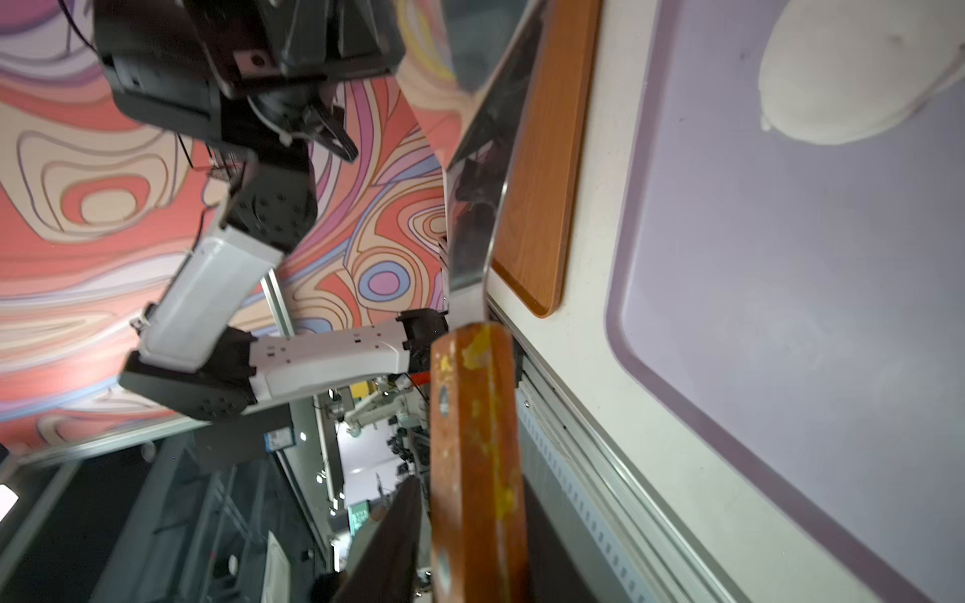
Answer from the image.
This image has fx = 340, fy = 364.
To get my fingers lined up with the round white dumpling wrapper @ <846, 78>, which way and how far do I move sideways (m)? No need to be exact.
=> 0.15 m right
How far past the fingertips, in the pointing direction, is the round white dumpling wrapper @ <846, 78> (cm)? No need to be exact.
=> approx. 9 cm
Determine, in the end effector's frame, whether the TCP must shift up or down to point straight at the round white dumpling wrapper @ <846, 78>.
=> up
